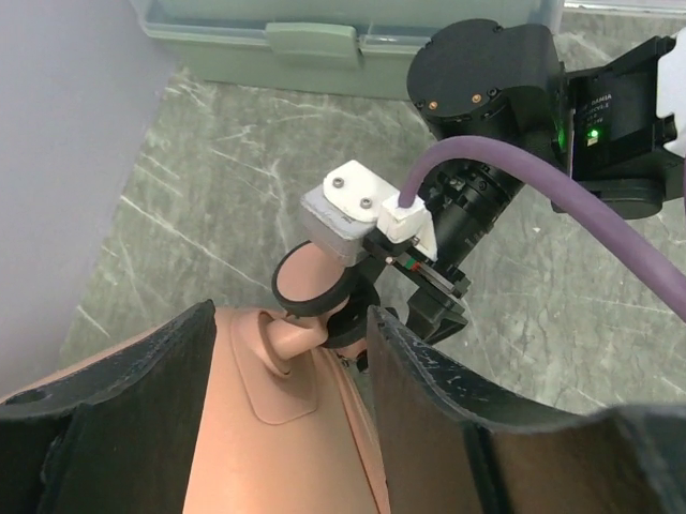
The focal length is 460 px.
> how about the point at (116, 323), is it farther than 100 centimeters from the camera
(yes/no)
No.
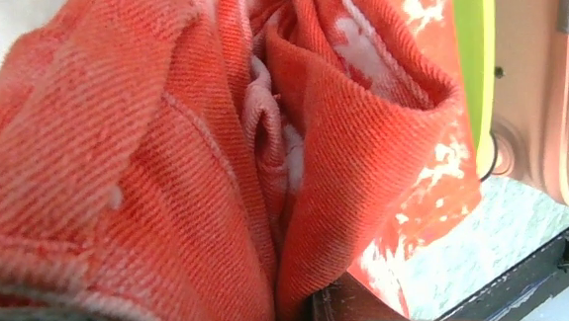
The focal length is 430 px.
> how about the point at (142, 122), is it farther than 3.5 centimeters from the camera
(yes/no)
Yes.
